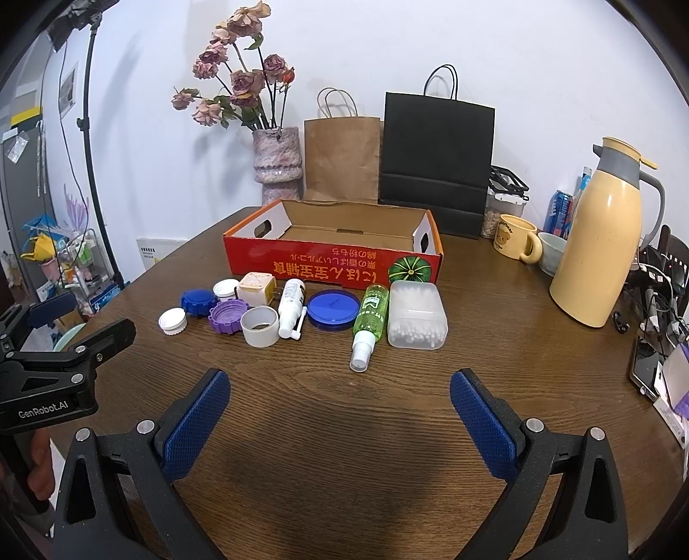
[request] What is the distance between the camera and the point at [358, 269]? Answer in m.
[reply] ~0.363 m
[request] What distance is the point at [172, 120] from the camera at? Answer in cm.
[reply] ~67.2 cm
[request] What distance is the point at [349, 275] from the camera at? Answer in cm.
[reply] ~37.2 cm
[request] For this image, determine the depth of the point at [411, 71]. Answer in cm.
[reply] ~47.6 cm
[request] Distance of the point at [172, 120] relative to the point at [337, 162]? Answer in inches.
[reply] ~26.9 in
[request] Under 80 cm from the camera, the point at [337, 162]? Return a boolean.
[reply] True
